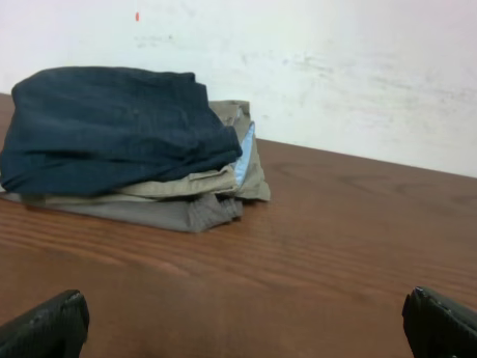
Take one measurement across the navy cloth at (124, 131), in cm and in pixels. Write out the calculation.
Actual span ≈ 24.2 cm
Opposite edges: (8, 131), (234, 131)
Span in pixels = 234 − 8 = 226 px
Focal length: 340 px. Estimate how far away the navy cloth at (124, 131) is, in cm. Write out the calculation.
Distance = focal length × actual span ÷ span in pixels = 340 × 24.2 ÷ 226 = 36.4 cm
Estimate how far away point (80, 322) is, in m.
0.09
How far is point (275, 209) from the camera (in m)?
0.44
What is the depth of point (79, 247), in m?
0.32
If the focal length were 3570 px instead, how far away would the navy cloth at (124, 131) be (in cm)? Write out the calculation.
Distance = focal length × actual span ÷ span in pixels = 3570 × 24.2 ÷ 226 = 382.3 cm
